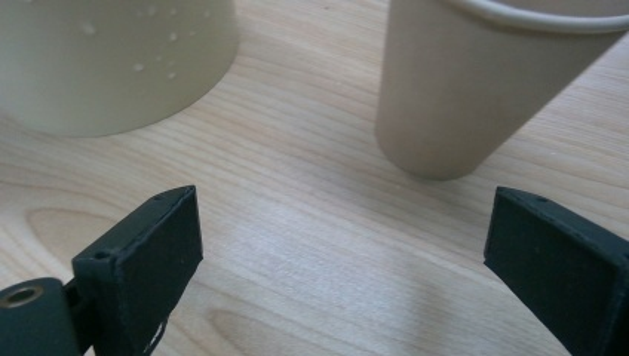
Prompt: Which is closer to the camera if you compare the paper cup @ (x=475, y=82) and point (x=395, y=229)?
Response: the paper cup @ (x=475, y=82)

